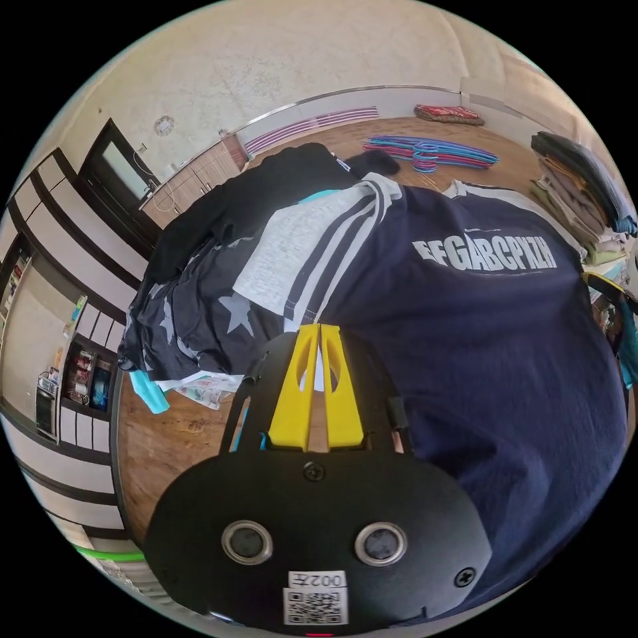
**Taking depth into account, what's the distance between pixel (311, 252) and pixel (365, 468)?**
7.3 in

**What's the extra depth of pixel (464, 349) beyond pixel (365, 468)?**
4.5 in

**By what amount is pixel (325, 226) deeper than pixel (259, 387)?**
4.5 in

